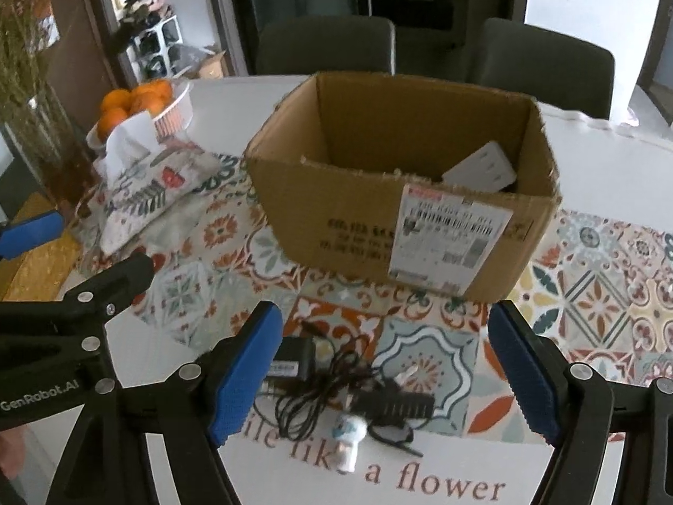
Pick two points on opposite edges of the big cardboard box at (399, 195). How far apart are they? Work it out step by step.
Real size ≈ 20.4 cm
Endpoints: (383, 281), (422, 78)
Apparent size = √((422 - 383)² + (281 - 78)²) = 207 px
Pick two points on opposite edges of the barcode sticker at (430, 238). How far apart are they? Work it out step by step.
Real size ≈ 7.4 cm
Endpoints: (396, 230), (489, 253)
Apparent size = √((489 - 396)² + (253 - 230)²) = 96 px
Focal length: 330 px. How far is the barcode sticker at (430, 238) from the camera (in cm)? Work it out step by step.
Depth = focal length × real size / apparent size = 330 × 7.4 / 96 = 25.4 cm
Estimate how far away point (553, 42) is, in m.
0.64
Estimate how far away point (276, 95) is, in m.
0.62
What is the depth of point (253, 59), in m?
1.68
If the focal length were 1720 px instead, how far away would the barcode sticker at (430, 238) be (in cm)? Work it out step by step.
Depth = focal length × real size / apparent size = 1720 × 7.4 / 96 = 132.6 cm
